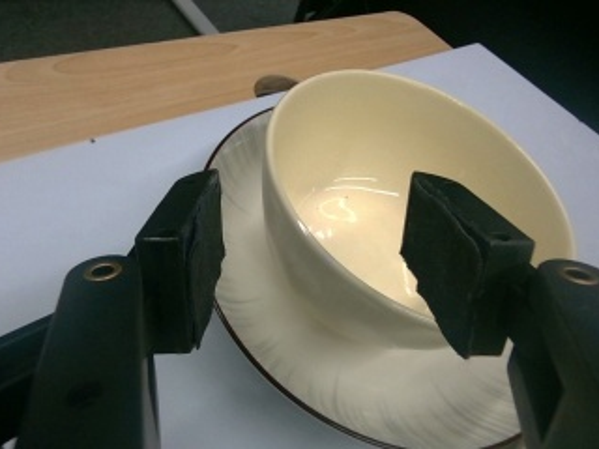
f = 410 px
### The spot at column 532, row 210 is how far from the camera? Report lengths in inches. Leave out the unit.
6.7

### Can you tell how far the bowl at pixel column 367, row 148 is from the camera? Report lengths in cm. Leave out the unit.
20.8

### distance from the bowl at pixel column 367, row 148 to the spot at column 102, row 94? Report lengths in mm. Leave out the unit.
175

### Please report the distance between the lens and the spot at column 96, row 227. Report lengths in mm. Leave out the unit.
181

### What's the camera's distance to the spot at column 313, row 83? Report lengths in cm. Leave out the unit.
16.7

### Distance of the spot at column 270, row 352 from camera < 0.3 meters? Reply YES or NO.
YES

